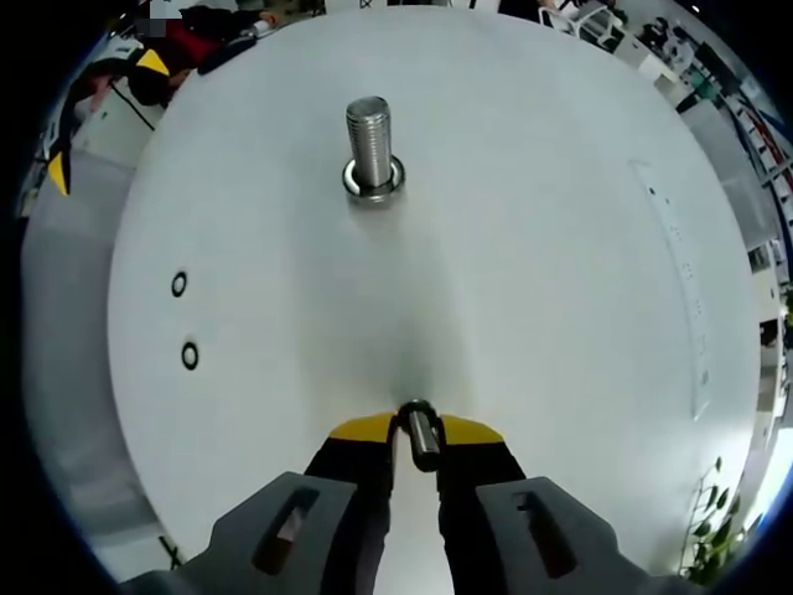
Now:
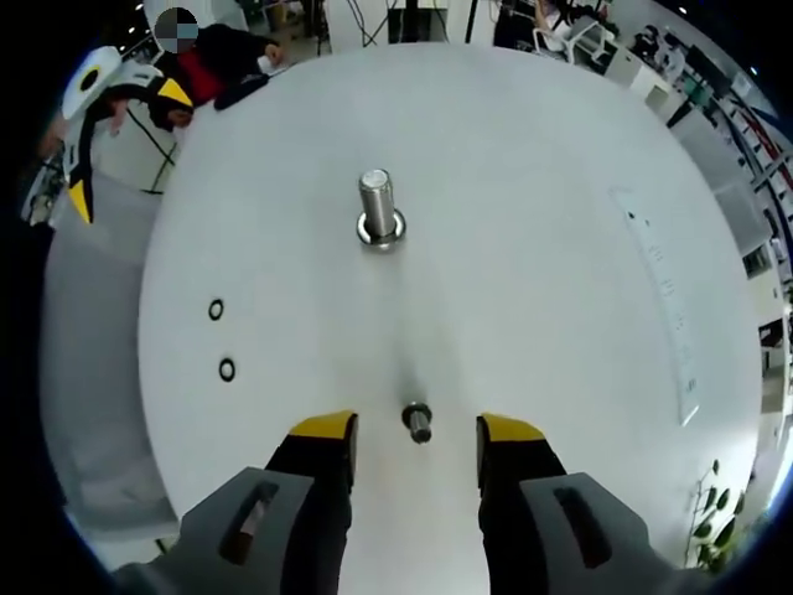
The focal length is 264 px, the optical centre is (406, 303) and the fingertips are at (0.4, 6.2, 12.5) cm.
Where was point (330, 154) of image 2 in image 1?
[317, 105]
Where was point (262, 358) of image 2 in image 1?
[229, 342]
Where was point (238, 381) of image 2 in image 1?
[202, 369]
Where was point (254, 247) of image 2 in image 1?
[225, 209]
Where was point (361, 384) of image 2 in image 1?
[346, 372]
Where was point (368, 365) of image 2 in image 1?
[356, 346]
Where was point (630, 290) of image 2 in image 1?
[652, 270]
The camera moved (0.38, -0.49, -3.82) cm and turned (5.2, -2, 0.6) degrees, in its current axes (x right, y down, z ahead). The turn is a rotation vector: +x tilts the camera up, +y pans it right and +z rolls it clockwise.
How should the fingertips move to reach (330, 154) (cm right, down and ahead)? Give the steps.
Same point in image 1: (317, 105)
Lens distortion: too large to triangulate
Depth ≈ 22.6 cm
Right of the camera ≈ -7.6 cm
Down from the camera ≈ -14.9 cm
From the fingertips = (right, down, depth) − fingertips = (-7.6, -14.9, 22.6) − (0.4, 6.2, 12.5) = (-8.0, -21.1, 10.1) cm
Between the fingers? no
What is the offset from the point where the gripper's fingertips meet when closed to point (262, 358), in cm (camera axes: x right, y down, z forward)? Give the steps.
Same point in image 1: (229, 342)
Lens distortion: too large to triangulate
Depth ≈ 17.2 cm
Right of the camera ≈ -10.7 cm
Down from the camera ≈ 4.1 cm
From the fingertips = (right, down, depth) − fingertips = (-10.7, 4.1, 17.2) − (0.4, 6.2, 12.5) = (-11.1, -2.1, 4.7) cm
Between the fingers? no
